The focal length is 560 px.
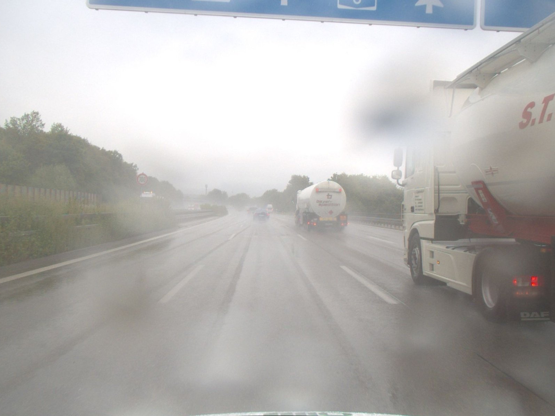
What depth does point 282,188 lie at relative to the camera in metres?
36.1

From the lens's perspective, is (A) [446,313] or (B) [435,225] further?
(B) [435,225]

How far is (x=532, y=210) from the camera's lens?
7.45 metres

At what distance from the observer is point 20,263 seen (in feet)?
47.4

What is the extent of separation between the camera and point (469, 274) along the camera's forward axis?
28.6ft

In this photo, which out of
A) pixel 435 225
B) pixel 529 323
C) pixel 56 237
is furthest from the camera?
pixel 56 237

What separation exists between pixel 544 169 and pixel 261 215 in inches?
2077

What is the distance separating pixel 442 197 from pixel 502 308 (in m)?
3.63

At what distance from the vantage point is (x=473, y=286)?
8556 mm

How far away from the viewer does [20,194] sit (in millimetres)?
19010

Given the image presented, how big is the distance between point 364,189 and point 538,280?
29.5 metres

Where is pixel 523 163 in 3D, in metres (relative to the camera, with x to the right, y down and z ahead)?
(3.12, -0.54, 7.10)

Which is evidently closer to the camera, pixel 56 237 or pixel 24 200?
pixel 56 237

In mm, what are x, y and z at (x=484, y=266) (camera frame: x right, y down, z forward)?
(3007, 804, 8151)

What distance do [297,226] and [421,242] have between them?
2472cm

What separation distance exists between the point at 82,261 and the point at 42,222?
1953 millimetres

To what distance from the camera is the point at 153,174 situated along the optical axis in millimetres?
35792

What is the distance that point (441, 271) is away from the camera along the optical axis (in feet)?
32.6

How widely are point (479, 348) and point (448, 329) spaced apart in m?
0.75

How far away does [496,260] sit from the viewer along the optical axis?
775cm

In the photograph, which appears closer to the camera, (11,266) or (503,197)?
(503,197)

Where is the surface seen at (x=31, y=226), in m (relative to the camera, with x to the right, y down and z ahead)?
(-7.08, 0.50, 16.14)

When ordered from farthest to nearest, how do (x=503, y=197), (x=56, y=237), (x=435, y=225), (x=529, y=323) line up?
(x=56, y=237) > (x=435, y=225) > (x=503, y=197) > (x=529, y=323)
